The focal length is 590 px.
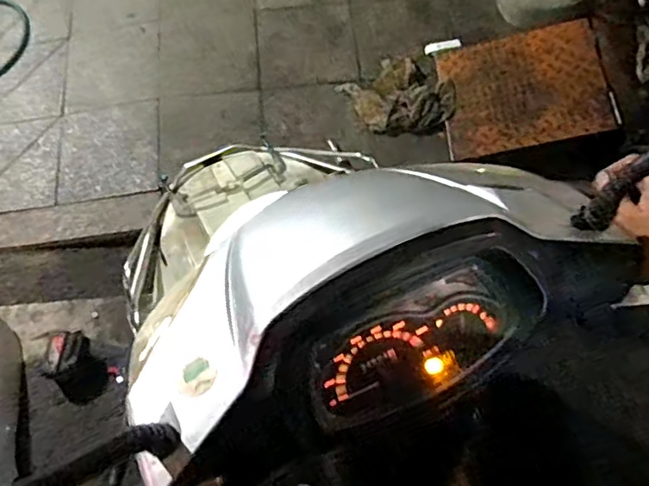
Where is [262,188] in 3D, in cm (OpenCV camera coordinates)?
(-10.8, -9.5, 102.5)

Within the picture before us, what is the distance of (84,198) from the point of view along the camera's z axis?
158.8 centimetres

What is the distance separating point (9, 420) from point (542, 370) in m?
1.208

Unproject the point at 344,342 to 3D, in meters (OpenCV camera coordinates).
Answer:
(0.015, 0.076, 0.446)

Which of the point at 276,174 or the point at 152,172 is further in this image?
the point at 152,172

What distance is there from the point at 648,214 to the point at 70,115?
5.251 ft

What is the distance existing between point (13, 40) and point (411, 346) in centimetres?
185.2

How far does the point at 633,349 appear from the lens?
26.56 inches

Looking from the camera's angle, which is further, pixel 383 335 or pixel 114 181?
pixel 114 181

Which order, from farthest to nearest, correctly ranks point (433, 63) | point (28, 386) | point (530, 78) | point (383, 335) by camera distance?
point (433, 63) > point (530, 78) > point (28, 386) > point (383, 335)

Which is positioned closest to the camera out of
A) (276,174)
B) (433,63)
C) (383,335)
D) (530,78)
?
(383,335)

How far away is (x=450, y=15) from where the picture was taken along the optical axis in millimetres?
1810

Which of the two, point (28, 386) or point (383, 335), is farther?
point (28, 386)

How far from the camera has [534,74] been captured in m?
1.541

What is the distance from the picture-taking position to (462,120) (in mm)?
1594

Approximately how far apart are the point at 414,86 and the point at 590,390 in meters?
1.126

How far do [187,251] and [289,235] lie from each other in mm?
539

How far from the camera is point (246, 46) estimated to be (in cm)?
171.7

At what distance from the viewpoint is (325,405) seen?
43.7cm

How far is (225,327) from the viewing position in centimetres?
43.9

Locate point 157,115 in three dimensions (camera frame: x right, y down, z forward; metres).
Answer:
(-0.464, -0.353, 1.633)

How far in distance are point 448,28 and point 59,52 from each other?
1.184 metres

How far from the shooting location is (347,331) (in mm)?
448
